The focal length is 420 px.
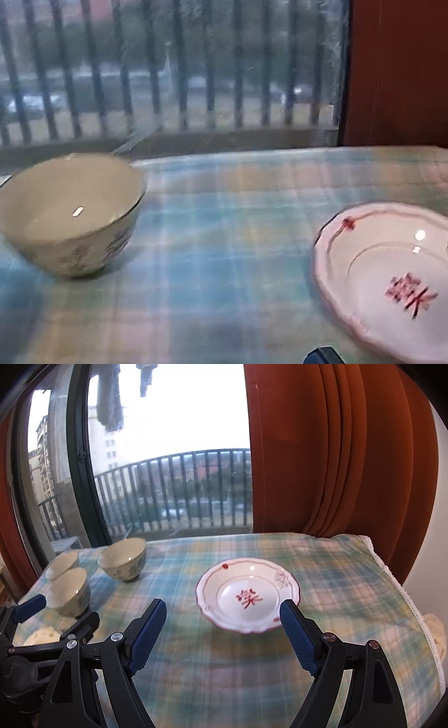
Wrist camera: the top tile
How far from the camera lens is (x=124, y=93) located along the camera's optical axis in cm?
61.1

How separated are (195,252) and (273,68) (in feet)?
1.20

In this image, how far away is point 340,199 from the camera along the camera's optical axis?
16.64 inches

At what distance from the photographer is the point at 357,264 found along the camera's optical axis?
32.8 cm

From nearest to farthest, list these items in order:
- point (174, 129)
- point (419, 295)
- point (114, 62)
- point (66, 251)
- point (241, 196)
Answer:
point (66, 251) → point (419, 295) → point (241, 196) → point (114, 62) → point (174, 129)

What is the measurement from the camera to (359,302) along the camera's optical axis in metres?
0.30

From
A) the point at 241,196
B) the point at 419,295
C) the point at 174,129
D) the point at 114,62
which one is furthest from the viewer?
the point at 174,129

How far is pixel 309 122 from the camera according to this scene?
0.67 m

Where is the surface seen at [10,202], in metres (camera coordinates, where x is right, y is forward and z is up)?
(-0.172, 0.309, -0.014)

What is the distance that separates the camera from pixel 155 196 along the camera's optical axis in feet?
1.36

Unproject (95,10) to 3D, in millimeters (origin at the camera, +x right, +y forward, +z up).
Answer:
(-169, 537, 247)

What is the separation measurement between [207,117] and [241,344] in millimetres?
433

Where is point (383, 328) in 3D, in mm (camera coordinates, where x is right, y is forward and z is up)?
(121, 278, -102)

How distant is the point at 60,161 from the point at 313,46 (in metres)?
0.42

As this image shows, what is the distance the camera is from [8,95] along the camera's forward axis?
22.96 inches

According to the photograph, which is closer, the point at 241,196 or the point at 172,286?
the point at 172,286

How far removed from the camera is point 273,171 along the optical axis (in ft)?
1.47

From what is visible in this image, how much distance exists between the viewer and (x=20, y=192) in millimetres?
321

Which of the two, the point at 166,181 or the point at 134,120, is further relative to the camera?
the point at 134,120

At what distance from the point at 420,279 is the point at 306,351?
0.412 feet

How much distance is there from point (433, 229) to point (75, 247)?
0.30 metres

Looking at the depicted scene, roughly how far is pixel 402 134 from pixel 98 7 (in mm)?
440

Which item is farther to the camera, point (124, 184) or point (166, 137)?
point (166, 137)
